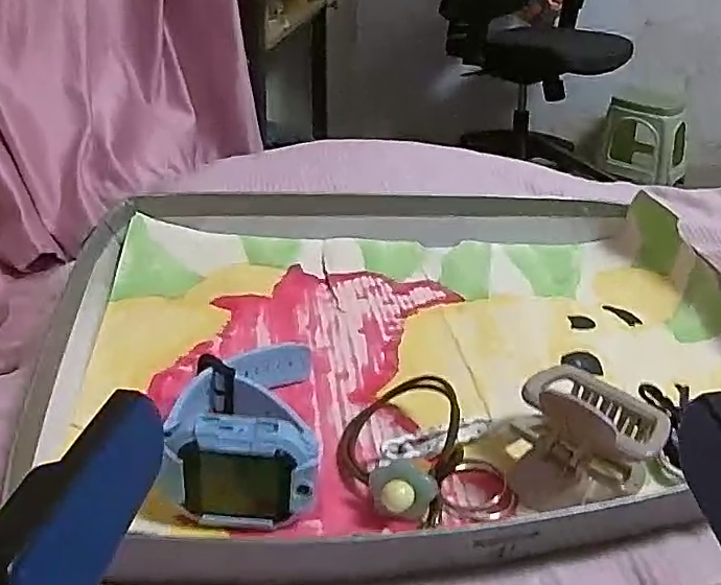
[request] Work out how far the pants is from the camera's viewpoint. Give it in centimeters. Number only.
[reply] Pants not visible.
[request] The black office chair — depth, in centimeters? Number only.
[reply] 154.6
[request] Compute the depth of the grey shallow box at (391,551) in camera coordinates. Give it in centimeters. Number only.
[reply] 19.1
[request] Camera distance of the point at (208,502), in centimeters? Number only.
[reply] 20.9
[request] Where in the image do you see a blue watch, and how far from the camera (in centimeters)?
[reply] (239,457), 20.3 centimetres
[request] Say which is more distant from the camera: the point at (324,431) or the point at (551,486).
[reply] point at (324,431)
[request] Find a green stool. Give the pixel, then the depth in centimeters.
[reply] (647,138), 186.5 centimetres
